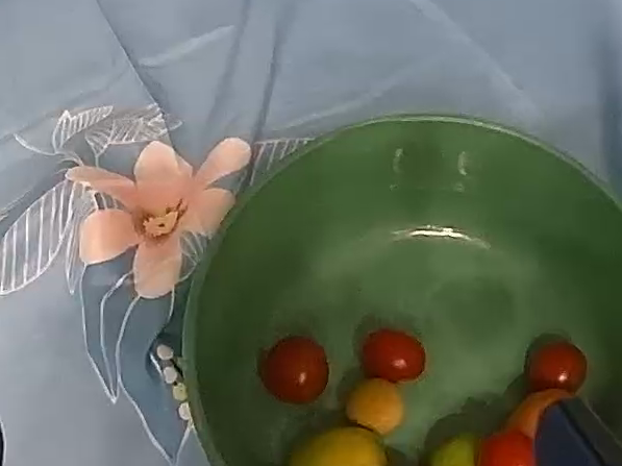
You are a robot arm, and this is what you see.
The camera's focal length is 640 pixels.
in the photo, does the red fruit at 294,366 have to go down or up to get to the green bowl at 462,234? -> up
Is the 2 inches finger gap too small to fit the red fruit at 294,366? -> no
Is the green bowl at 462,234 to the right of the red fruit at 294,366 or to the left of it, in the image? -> right
